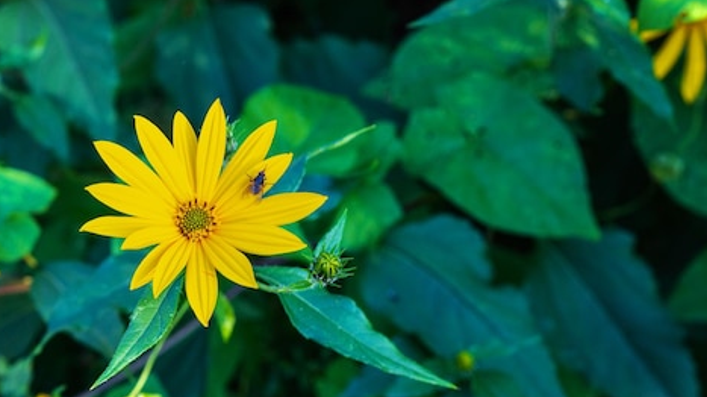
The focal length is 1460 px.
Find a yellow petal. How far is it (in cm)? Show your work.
Pixel: (211, 152)
Opposite edges: (203, 199), (217, 100)
Size in the image = √((217 − 203)² + (199 − 100)²) = 100 px
Actual size ≈ 2.9 cm
Depth = focal length × actual size ÷ size in the image = 1460 × 2.9 ÷ 100 = 42.3 cm
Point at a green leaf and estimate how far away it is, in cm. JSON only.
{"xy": [621, 332], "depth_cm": 62.3}
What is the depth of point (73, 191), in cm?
65.9
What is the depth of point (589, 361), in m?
0.618
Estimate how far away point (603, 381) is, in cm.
61.3
